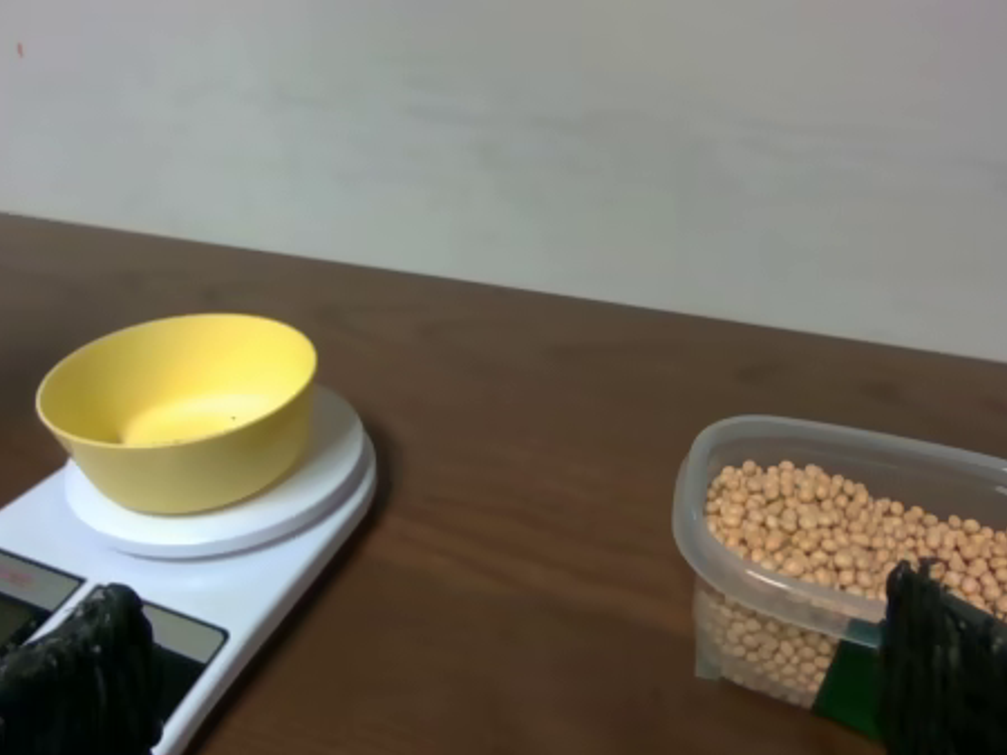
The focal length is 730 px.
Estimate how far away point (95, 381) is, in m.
0.341
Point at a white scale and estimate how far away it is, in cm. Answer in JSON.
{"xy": [220, 567], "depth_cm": 30.7}
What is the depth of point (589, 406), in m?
0.472
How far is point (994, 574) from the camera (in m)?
0.277
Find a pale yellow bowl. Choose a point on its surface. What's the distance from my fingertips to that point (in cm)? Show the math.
Where the fingertips would meet: at (502, 666), depth ≈ 9.5 cm
Pale yellow bowl: at (175, 404), depth ≈ 36.8 cm
Ahead = object depth − fingertip depth = 36.8 − 9.5 = 27.3 cm
Right of the fingertips ≈ -16.6 cm
Down from the fingertips ≈ -3.2 cm
Straight-line distance = √(ahead² + right² + down²) = √(27.3² + (-16.6)² + (-3.2)²) = 32.1 cm
